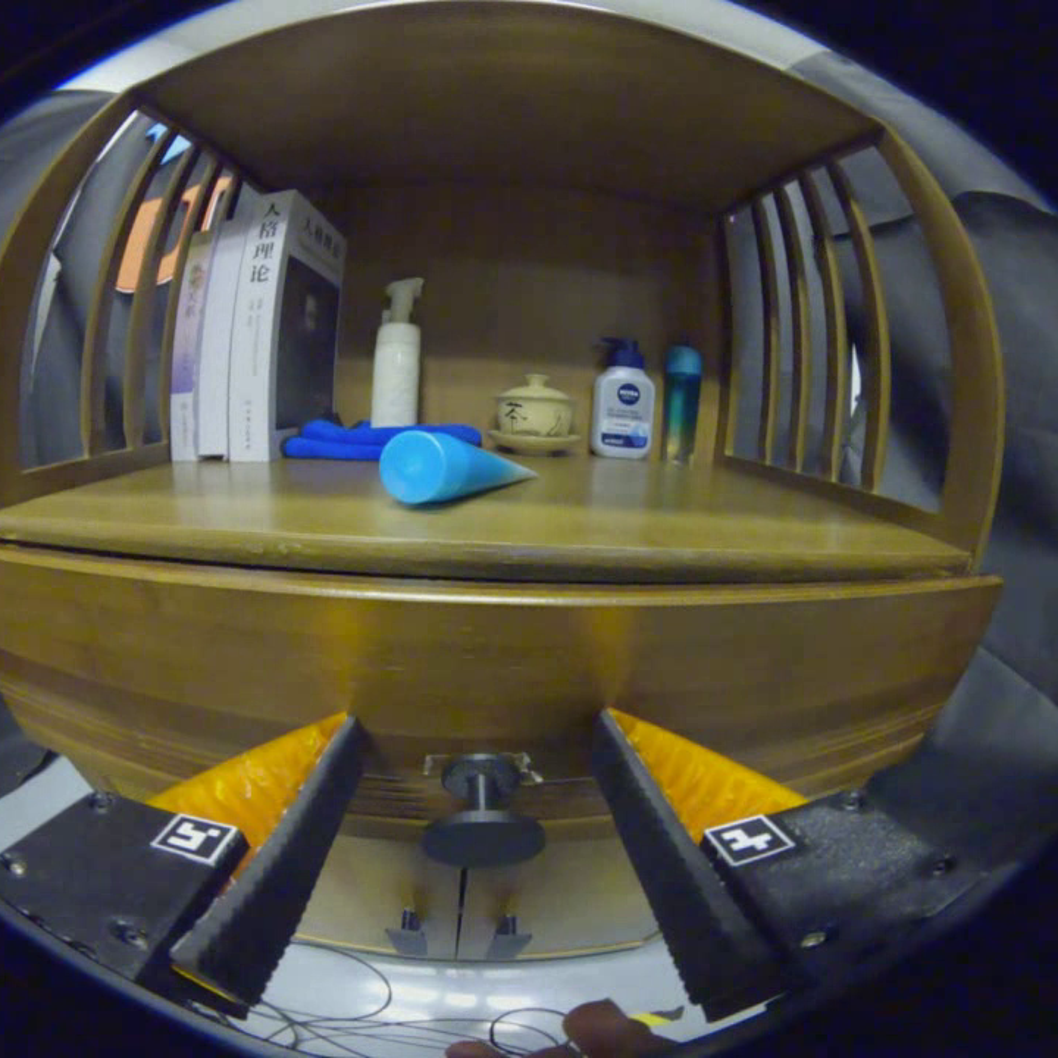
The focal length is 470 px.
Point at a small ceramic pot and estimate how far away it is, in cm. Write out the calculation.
Position in the image: (529, 409)
Edges: (497, 405), (572, 405)
Apparent size = 572 − 497 = 75 px
Physical size ≈ 6.5 cm
Depth = focal length × physical size ÷ apparent size = 470 × 6.5 ÷ 75 = 40.7 cm
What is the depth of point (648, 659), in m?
0.135
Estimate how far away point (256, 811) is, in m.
0.080
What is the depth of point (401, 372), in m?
0.409
